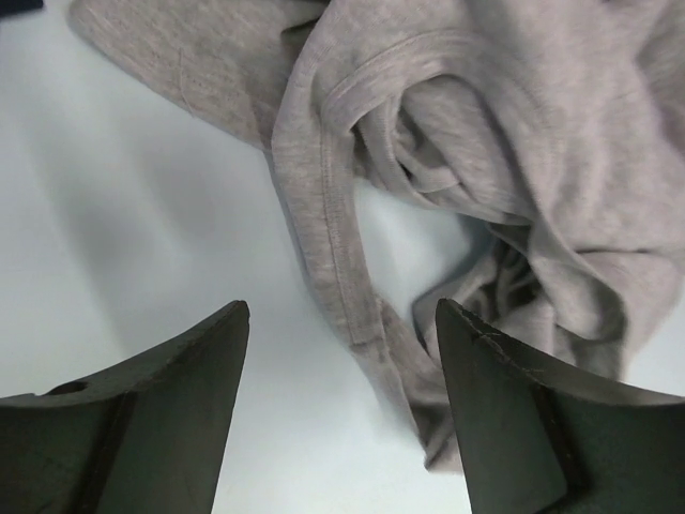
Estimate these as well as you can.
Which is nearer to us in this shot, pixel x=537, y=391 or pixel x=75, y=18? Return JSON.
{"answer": "pixel x=537, y=391"}

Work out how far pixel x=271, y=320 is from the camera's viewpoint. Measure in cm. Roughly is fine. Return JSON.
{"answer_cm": 18}

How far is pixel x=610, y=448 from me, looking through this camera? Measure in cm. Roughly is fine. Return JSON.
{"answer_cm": 5}

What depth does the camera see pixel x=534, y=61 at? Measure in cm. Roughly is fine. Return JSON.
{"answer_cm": 13}

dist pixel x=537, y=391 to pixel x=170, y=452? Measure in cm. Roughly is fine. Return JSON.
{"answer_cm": 7}

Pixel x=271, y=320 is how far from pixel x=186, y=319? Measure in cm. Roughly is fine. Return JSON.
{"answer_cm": 4}

